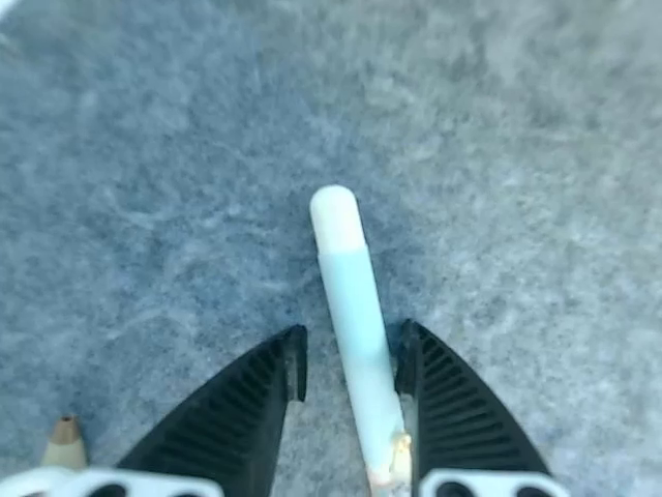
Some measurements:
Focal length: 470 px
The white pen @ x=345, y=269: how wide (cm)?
1.3 cm

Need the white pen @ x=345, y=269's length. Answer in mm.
75 mm

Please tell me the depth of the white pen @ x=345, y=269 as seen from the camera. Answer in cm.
11.5 cm

